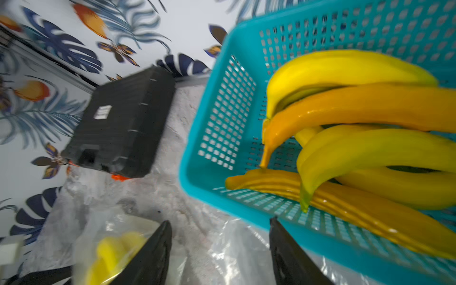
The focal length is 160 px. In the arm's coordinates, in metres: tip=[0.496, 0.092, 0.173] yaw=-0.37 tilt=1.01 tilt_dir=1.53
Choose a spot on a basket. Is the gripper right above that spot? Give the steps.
Basket: at (222, 111)
Spot straight below the gripper: (251, 229)
Gap right in the picture ≈ -0.044 m
Gap up in the picture ≈ 0.150 m
Picture right, in the arm's axes = (cos(yaw), sin(yaw)) = (cos(-0.37), sin(-0.37)) = (0.932, -0.362)
Picture up, in the arm's axes = (-sin(yaw), cos(yaw)) = (0.362, 0.932)
Move = gap right · picture right + gap up · picture up = -0.044 · (0.932, -0.362) + 0.150 · (0.362, 0.932) = (0.013, 0.156) m
Goal = tip + move = (0.496, 0.092) + (0.013, 0.156) = (0.509, 0.248) m
Length of the move = √(0.013² + 0.156²) = 0.157 m
Lined up (within 0.02 m)? 0.157 ≥ 0.02, so no
